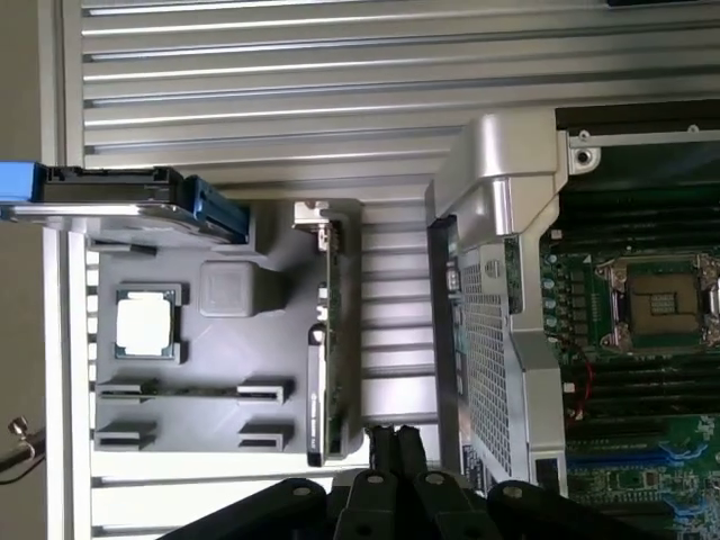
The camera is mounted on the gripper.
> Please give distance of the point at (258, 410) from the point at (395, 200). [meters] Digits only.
0.206
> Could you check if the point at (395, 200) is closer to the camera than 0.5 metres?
Yes
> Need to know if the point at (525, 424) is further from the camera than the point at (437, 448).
No
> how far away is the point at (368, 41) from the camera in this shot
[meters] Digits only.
0.381
